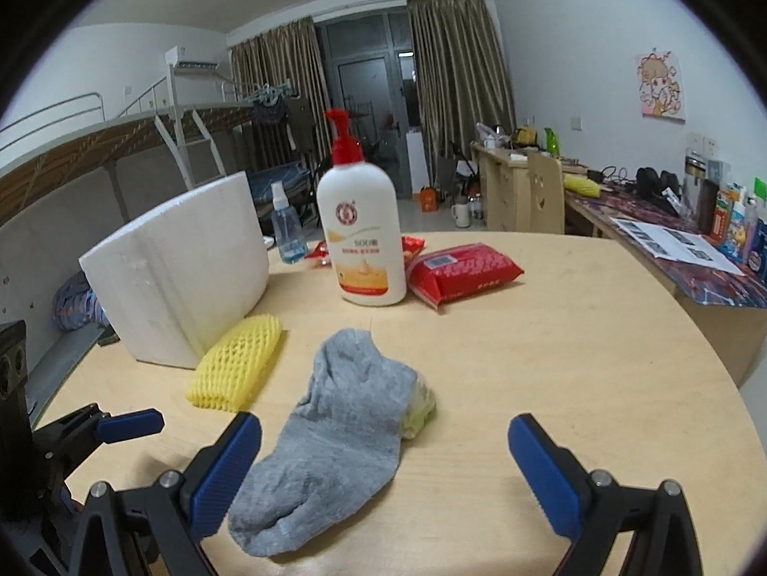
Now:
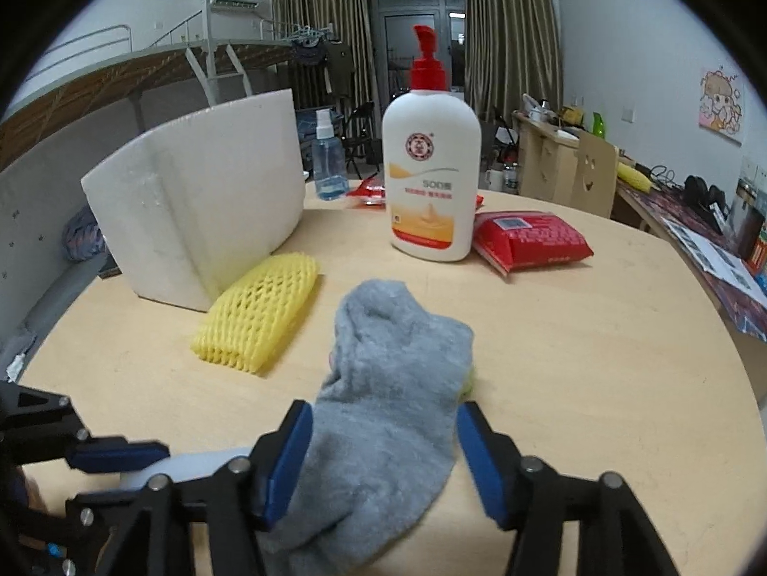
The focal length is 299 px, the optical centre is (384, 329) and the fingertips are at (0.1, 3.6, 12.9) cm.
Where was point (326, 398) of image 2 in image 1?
[297, 414]
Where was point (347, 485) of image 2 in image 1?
[299, 478]
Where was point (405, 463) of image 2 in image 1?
[349, 465]
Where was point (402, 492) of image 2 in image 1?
[343, 486]
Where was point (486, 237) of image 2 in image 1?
[418, 278]
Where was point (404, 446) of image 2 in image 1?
[351, 454]
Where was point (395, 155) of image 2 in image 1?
[330, 223]
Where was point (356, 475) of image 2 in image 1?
[305, 469]
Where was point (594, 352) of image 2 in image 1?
[524, 360]
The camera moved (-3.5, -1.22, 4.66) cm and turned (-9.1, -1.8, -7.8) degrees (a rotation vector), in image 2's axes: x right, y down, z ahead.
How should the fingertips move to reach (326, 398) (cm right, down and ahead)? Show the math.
Match in image 1: (297, 414)
Lens distortion: too large to triangulate
Estimated depth: about 14.5 cm
Right of the camera = (x - centre x) * depth / focal length = (326 - 384) * 14.5 / 299 = -2.8 cm
Down from the camera = (y - centre y) * depth / focal length = (398 - 329) * 14.5 / 299 = 3.3 cm
From the fingertips = (right, down, depth) - fingertips = (-2.8, 3.3, 14.5) - (0.1, 3.6, 12.9) = (-2.9, -0.3, 1.6) cm
Between the fingers? no
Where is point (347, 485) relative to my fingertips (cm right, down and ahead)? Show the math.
Match in image 1: (299, 478)
Lens distortion: large, but it mostly cancels out here
Without the rotation = (299, 478) rotated by (9.1, 1.8, 7.8) degrees = (299, 411)
Disparity in y = 411 - 485 = -74 px
Pixels from centre = 411 - 329 = 82 px
Depth = (focal length * move down - pixels from centre * move ahead) / disparity = (299 * (-1.22) - 82 * 4.66) / (-74) = (-364.78 - 382.12) / (-74) = -746.9 / (-74) = 10.1 cm
Right of the camera: about -1.4 cm
Down from the camera: about 5.9 cm
From the fingertips = (right, down, depth) - fingertips = (-1.4, 5.9, 10.1) - (0.1, 3.6, 12.9) = (-1.5, 2.3, -2.8) cm
Between the fingers? maybe
